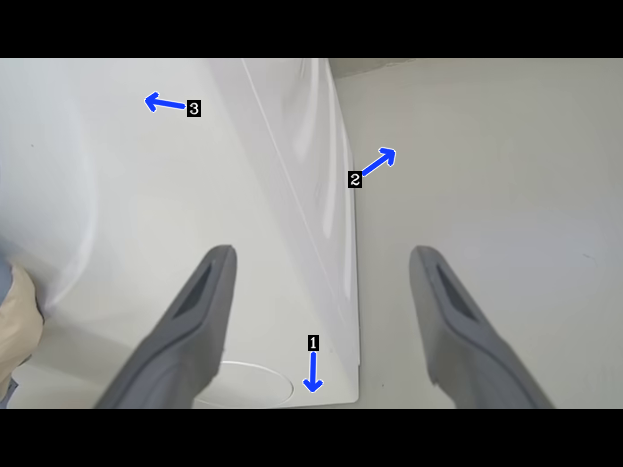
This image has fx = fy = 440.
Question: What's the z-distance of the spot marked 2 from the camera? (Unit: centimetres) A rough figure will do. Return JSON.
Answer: {"estimate_cm": 68}

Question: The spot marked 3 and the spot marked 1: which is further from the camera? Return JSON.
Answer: {"estimate": "spot marked 1"}

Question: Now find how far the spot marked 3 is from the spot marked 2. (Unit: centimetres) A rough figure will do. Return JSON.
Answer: {"estimate_cm": 54}

